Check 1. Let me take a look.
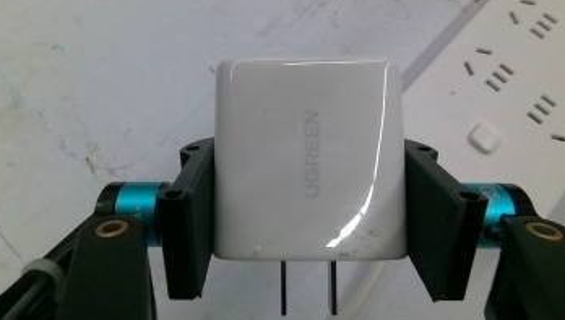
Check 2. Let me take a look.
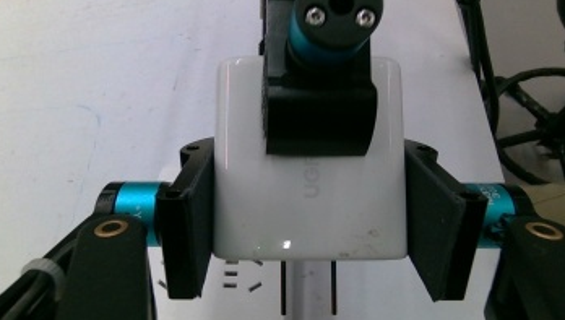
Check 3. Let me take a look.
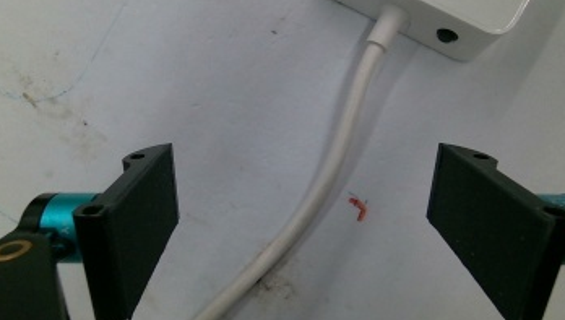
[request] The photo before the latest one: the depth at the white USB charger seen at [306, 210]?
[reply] about 8.3 cm
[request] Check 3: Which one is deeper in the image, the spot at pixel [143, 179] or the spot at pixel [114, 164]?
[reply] the spot at pixel [114, 164]
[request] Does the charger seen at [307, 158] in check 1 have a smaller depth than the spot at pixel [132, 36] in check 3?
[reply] yes
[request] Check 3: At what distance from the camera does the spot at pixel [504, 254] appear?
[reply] about 8.0 cm
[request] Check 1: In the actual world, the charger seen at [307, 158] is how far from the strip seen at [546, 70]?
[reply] about 16.6 cm
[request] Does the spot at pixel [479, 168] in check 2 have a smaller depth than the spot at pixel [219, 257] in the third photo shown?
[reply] no
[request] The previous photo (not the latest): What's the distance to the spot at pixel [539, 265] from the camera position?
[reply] about 5.9 cm
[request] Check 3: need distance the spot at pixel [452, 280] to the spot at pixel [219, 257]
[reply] about 10.7 cm
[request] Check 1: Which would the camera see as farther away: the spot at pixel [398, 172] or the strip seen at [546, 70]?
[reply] the strip seen at [546, 70]
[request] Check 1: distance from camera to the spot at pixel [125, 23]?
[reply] about 21.6 cm
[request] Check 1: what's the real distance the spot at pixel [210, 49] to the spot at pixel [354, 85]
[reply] about 14.6 cm
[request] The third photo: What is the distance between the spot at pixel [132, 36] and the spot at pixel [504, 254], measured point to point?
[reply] about 18.1 cm
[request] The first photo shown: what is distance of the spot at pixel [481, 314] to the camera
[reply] about 17.9 cm
